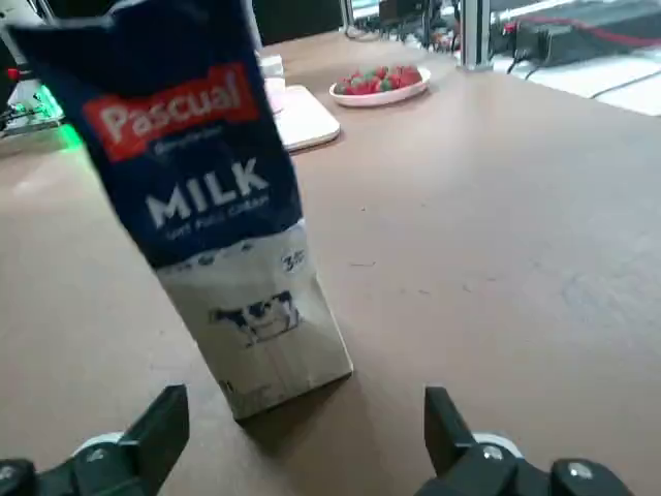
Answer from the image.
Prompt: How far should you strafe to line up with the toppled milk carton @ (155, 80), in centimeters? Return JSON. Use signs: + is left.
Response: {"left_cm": 5.0}

